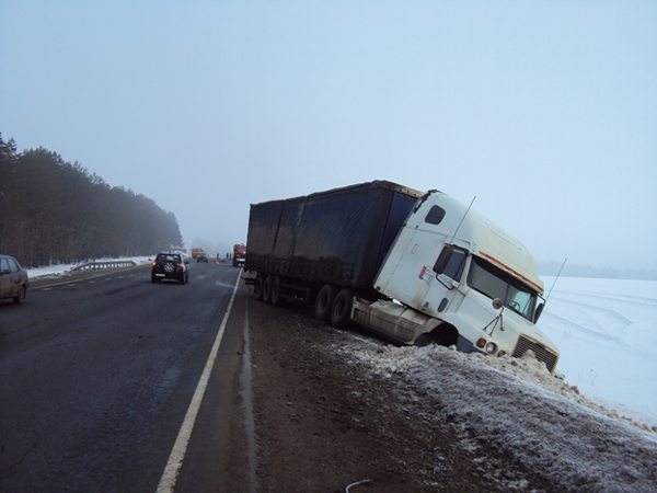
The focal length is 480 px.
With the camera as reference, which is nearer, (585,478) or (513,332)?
(585,478)

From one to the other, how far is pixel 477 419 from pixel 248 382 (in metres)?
3.33

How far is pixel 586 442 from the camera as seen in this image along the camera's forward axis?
499 cm

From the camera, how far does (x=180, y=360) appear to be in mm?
8164

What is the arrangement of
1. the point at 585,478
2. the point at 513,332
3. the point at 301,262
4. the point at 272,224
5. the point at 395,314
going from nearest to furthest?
the point at 585,478 < the point at 513,332 < the point at 395,314 < the point at 301,262 < the point at 272,224

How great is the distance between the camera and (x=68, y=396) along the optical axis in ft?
18.7

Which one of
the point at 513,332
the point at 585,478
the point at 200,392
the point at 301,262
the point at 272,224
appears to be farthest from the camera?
the point at 272,224

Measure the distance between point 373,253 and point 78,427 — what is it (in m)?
9.06

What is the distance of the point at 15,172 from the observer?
5525 cm

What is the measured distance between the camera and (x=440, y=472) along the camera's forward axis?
4.62 metres

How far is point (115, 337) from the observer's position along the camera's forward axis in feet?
31.6

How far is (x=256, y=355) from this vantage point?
943cm

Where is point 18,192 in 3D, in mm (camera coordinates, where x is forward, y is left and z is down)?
(56312, 36794, -6424)

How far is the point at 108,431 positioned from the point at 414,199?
34.3 feet

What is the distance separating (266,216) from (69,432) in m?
17.5

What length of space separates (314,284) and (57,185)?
59.7 metres

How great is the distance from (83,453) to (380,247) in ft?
31.5

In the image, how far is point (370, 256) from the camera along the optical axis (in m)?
12.8

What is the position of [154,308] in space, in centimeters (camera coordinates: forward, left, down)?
(1509, 551, 197)

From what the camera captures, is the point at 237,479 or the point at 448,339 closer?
the point at 237,479

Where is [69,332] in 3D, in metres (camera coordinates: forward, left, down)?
(9.84, 5.37, 1.78)

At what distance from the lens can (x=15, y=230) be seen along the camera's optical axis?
194 ft
